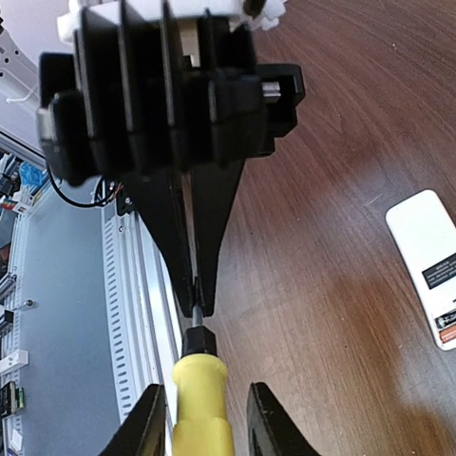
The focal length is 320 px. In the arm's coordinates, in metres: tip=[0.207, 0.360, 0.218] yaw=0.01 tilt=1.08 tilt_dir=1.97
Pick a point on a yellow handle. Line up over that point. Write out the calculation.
Yellow handle: pixel (201, 414)
Where the gripper would land: (206, 398)
Offset right in the image ≈ 0.006 m
Offset up in the image ≈ -0.005 m
Image right, in the arm's axes = (cos(yaw), sin(yaw)) = (cos(0.01), sin(0.01)) = (1.000, 0.010)
Image up, in the arm's axes = (-sin(yaw), cos(yaw)) = (-0.010, 1.000)
Move = offset right · image right + offset up · image up = 0.006 · (1.000, 0.010) + (-0.005) · (-0.010, 1.000) = (0.006, -0.005) m
New position = tip + move = (0.207, 0.360) + (0.006, -0.005) = (0.213, 0.355) m
Length of the move = √(0.006² + (-0.005)²) = 0.008 m
Already lined up (within 0.02 m)? 0.008 < 0.02, so yes
